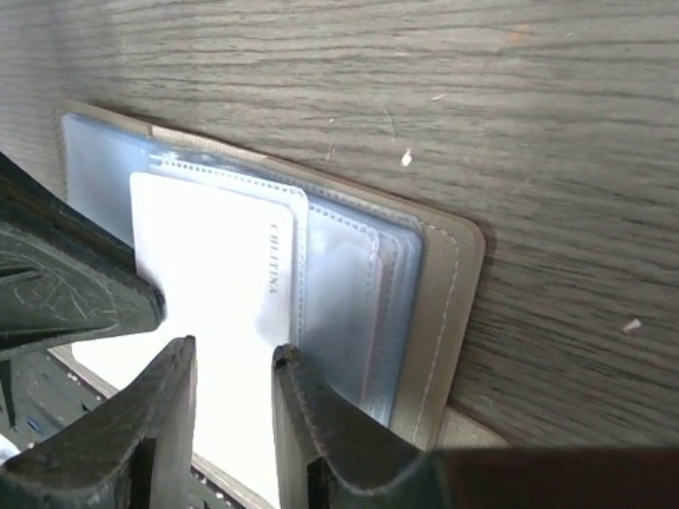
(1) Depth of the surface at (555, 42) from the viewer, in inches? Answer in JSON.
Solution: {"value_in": 4.0}
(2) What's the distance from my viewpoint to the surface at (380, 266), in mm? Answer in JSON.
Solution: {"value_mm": 131}
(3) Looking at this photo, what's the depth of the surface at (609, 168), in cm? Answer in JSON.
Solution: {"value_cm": 10.0}
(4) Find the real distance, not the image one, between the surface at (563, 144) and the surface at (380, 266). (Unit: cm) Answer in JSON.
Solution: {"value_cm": 4.3}
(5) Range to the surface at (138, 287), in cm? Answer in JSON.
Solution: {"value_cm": 16.4}
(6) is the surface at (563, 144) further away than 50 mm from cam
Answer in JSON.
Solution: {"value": true}
